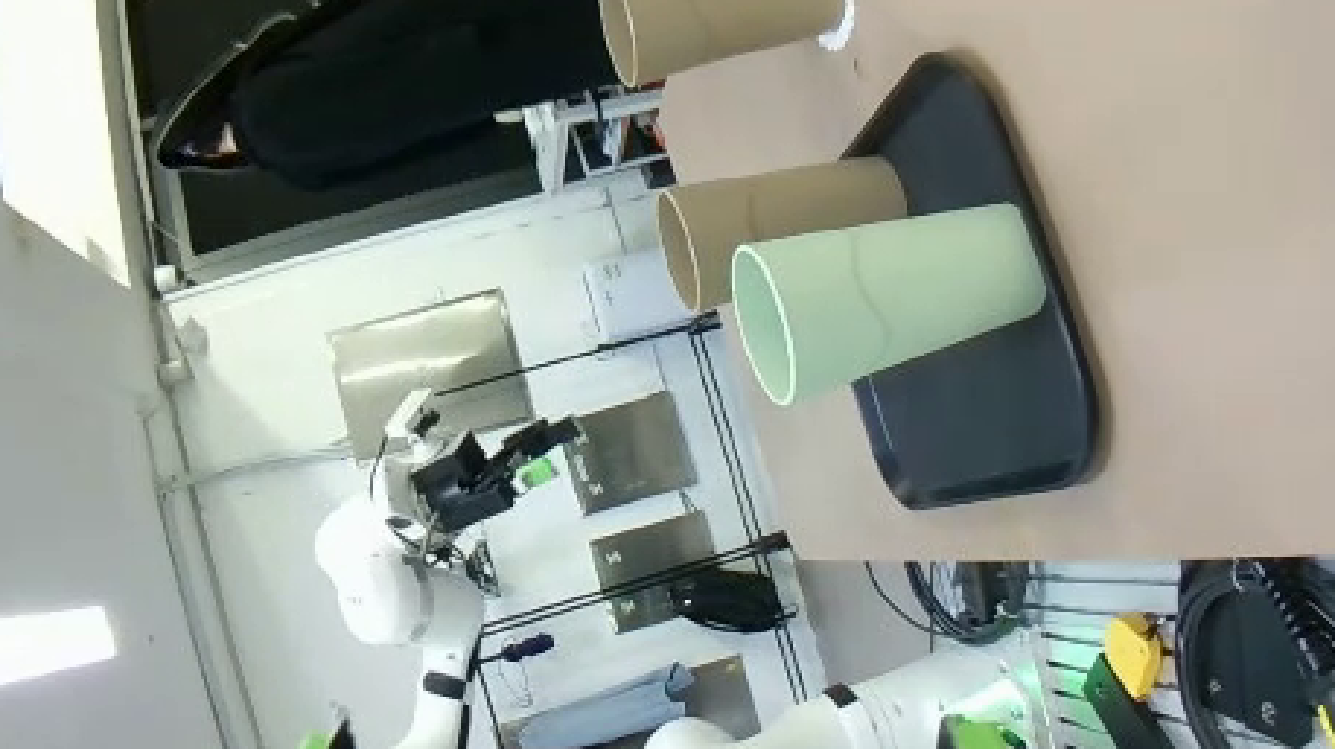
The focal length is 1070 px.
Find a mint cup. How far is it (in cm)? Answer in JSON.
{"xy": [838, 307], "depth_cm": 51.1}
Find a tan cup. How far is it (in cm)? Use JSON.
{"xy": [709, 220], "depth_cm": 65.4}
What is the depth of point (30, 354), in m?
2.923
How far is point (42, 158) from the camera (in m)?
3.810
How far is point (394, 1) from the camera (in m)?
2.349
